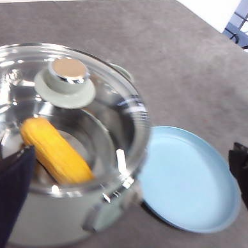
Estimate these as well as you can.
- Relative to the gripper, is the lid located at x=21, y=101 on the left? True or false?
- true
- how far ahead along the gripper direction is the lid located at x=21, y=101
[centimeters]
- around 27.1 centimetres
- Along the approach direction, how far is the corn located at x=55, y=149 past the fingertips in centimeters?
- around 17.0 centimetres
